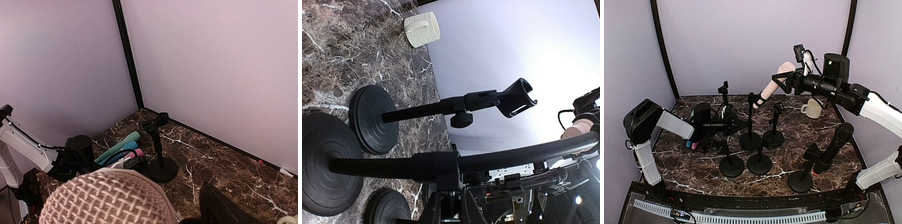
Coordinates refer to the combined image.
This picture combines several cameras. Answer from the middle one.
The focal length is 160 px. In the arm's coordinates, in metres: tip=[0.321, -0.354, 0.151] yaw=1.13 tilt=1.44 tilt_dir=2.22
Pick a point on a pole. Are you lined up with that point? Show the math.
Pole: at (386, 165)
Where the gripper would land if lowered vertically: (329, 187)
Offset right in the image ≈ -0.006 m (as if seen from straight overhead; perspective puts the point's pixel right of the landing spot)
Offset up in the image ≈ 0.023 m
Image right, in the arm's axes = (cos(yaw), sin(yaw)) = (cos(1.13), sin(1.13)) = (0.427, 0.904)
Image up, in the arm's axes = (-sin(yaw), cos(yaw)) = (-0.904, 0.427)
Move = offset right × image right + offset up × image up = -0.006 × (0.427, 0.904) + 0.023 × (-0.904, 0.427) = (-0.023, 0.004) m
Target = tip + move = (0.321, -0.354) + (-0.023, 0.004) = (0.298, -0.350) m
Distance to move = √((-0.023)² + 0.004²) = 0.023 m
Lined up (within 0.02 m)? 0.023 ≥ 0.02, so no
